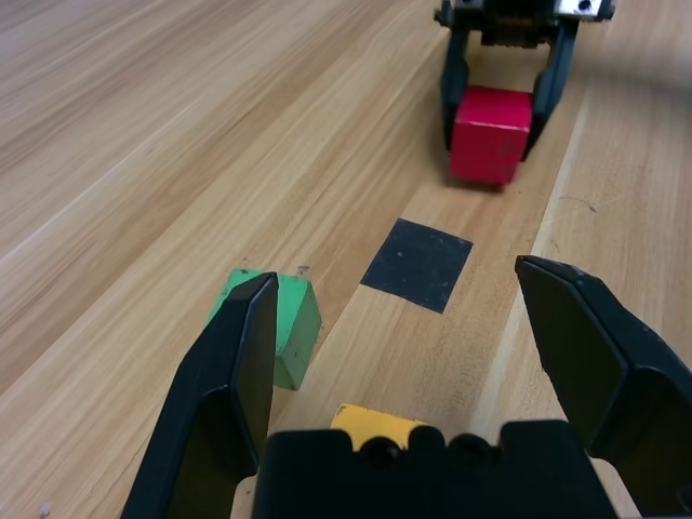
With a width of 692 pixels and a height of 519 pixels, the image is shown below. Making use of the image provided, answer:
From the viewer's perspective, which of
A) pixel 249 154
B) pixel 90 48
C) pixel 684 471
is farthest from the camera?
pixel 90 48

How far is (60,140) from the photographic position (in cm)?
35.4

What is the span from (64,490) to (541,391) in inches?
8.80

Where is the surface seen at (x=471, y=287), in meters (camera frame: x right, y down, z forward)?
(0.071, 0.014, 0.240)

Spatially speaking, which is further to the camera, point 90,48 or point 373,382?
point 90,48

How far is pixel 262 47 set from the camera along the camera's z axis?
42.0 centimetres

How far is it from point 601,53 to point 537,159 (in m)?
0.16

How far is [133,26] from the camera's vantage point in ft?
1.53

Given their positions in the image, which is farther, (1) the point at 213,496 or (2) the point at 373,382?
(2) the point at 373,382

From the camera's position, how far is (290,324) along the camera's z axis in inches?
7.39

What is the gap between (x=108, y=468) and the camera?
0.638 feet

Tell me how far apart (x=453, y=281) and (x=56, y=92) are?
40.5cm

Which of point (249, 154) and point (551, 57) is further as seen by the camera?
point (249, 154)

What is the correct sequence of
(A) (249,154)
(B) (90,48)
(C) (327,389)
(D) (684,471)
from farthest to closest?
1. (B) (90,48)
2. (A) (249,154)
3. (C) (327,389)
4. (D) (684,471)

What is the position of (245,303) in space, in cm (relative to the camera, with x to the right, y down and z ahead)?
(-2.3, 1.0, 9.9)

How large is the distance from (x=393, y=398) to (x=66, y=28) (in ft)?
1.77

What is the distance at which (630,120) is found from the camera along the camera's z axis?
1.029 feet

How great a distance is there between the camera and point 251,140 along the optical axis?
1.099 ft

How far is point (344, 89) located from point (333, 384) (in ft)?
0.86

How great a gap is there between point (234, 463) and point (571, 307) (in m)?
0.08

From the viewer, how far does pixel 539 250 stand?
0.25 m

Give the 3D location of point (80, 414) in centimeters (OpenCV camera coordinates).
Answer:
(-13.3, 7.7, 21.1)

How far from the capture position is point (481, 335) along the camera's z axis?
0.22 m
